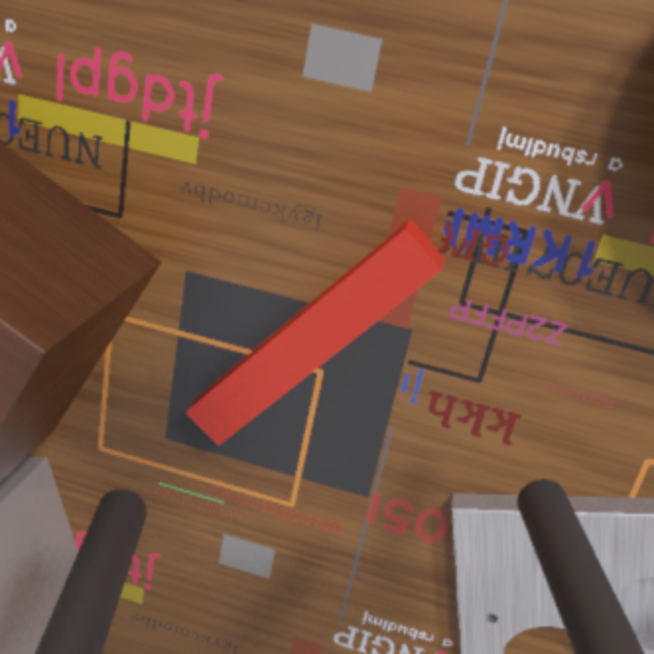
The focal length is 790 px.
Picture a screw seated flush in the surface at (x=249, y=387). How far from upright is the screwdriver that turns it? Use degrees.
0°.
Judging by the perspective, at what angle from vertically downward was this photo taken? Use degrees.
25°.
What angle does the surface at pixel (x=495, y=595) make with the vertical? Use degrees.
90°.
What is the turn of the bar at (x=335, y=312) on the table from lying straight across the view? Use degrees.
43°.
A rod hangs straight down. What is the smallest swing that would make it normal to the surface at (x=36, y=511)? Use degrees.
90°.
